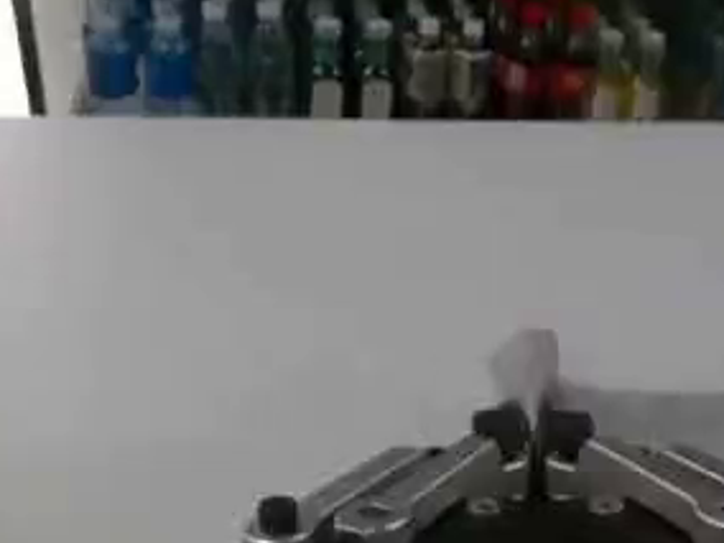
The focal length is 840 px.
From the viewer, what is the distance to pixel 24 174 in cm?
38.7

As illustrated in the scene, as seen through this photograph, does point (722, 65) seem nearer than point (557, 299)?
No

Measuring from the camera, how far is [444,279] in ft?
1.109

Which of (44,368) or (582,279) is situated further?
(582,279)

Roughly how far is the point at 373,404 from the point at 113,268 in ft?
0.393

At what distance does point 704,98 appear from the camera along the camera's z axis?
121.7 cm

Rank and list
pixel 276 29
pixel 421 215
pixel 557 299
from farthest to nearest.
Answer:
pixel 276 29
pixel 421 215
pixel 557 299

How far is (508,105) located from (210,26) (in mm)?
445

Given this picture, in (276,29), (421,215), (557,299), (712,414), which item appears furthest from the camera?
(276,29)

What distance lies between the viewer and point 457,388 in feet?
0.942

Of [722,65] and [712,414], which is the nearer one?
[712,414]

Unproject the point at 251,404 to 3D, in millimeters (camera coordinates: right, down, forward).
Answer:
(-34, 42, 280)

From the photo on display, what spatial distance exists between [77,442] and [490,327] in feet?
0.468

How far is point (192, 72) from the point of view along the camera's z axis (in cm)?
118.0

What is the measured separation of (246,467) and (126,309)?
88 mm

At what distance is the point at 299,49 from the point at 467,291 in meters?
0.941

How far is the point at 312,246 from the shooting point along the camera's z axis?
353mm

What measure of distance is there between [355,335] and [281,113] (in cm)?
96.9

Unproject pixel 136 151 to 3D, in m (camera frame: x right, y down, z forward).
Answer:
(-0.103, -0.057, 0.407)

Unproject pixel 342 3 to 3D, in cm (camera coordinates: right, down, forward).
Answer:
(-2.6, -40.2, 125.4)

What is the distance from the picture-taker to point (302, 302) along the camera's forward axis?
323mm

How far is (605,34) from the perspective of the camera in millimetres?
1225

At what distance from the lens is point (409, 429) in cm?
27.3
